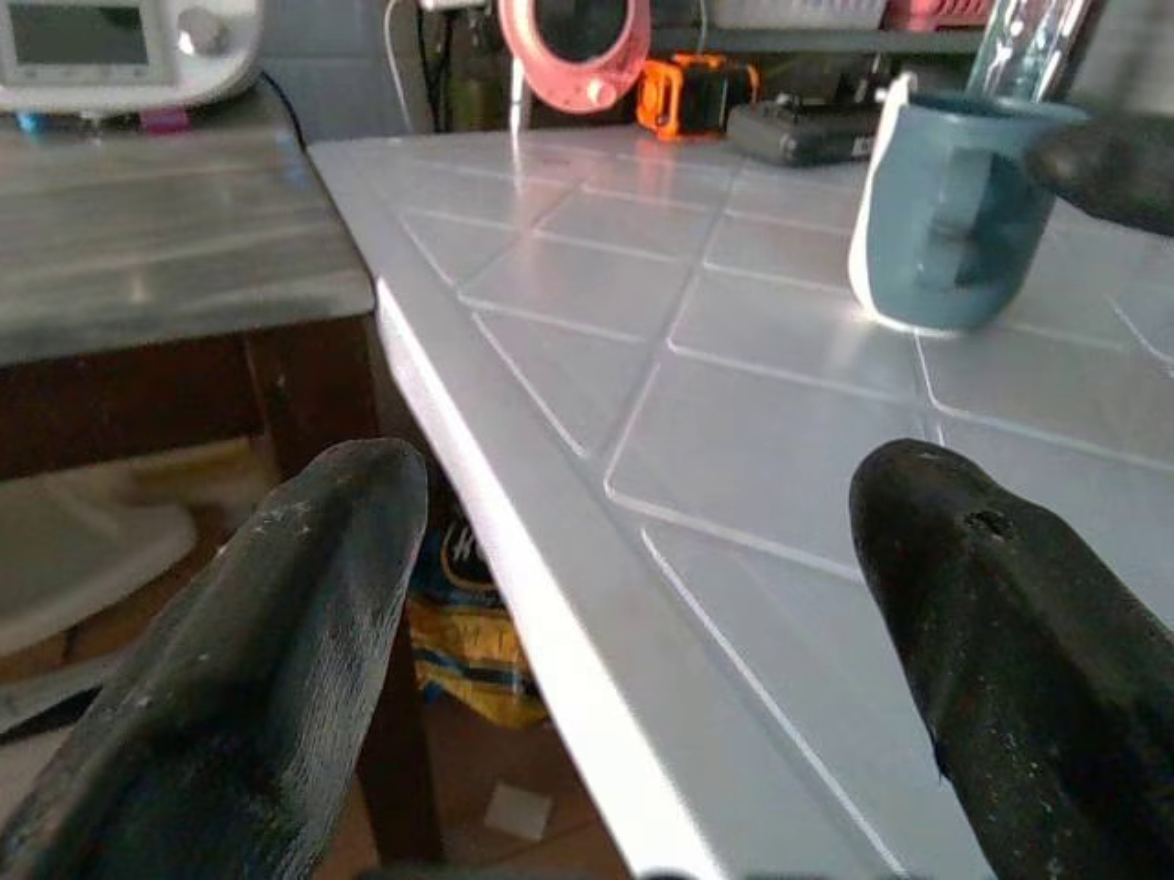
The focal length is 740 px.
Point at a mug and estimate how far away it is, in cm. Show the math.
Pixel: (951, 219)
Opposite edges: (864, 188), (1042, 230)
Size in the image = √((1042 − 864)² + (230 − 188)²) = 183 px
True size ≈ 7.3 cm
Distance = focal length × true size / size in the image = 740 × 7.3 / 183 = 29.5 cm
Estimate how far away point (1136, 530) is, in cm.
22.3
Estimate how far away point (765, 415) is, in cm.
26.9
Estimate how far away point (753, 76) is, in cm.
63.7
